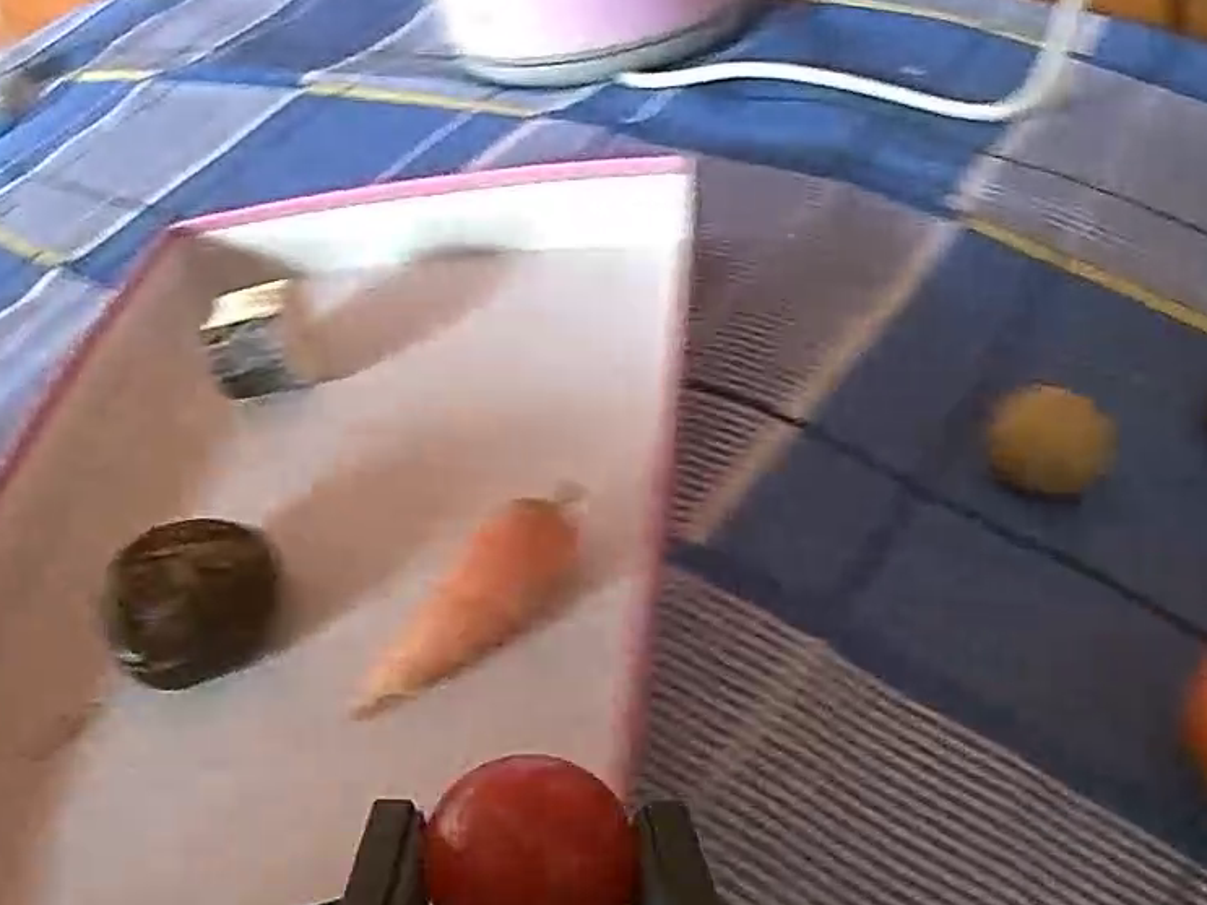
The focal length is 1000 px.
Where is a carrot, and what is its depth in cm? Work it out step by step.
Pixel: (480, 603)
Opposite edges: (370, 716), (575, 510)
Size in the image = √((575 - 370)² + (716 - 510)²) = 291 px
Actual size ≈ 6.3 cm
Distance = focal length × actual size / size in the image = 1000 × 6.3 / 291 = 21.6 cm
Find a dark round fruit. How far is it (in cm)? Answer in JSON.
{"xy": [192, 603], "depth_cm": 21.5}
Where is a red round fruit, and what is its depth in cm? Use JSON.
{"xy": [528, 879], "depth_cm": 10.4}
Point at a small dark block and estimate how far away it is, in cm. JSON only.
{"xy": [252, 343], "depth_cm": 27.1}
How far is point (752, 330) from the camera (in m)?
0.265
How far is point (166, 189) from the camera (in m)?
0.440
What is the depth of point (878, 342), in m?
0.255
